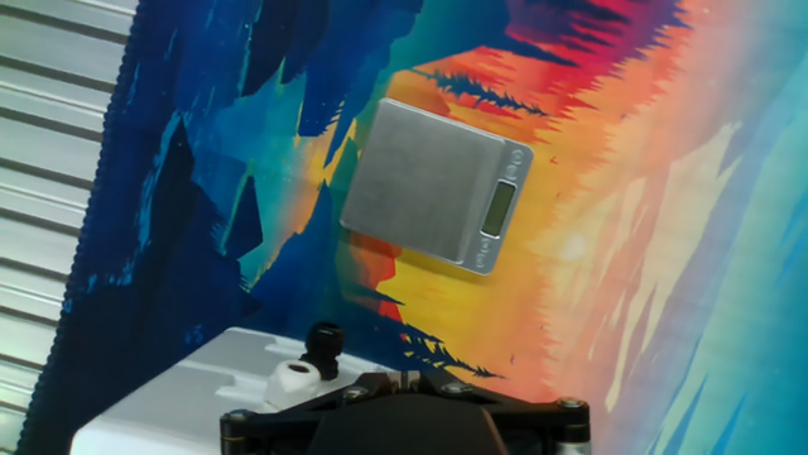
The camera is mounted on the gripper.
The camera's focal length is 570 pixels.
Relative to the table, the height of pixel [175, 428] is seven inches.
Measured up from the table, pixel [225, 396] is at five inches.
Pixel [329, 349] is three inches above the table.
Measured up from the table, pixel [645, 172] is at zero inches.
